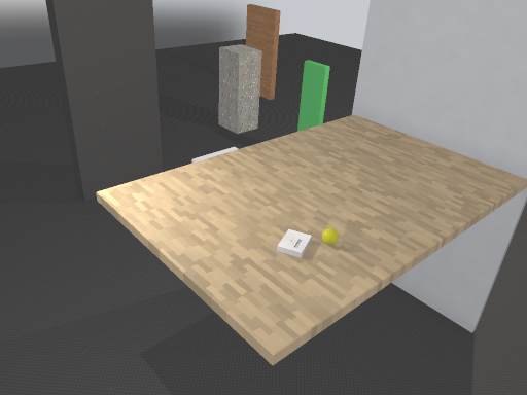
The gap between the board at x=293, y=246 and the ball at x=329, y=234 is 24 mm.
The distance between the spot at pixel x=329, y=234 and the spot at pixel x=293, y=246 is 90 mm.
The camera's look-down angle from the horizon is 30 degrees.
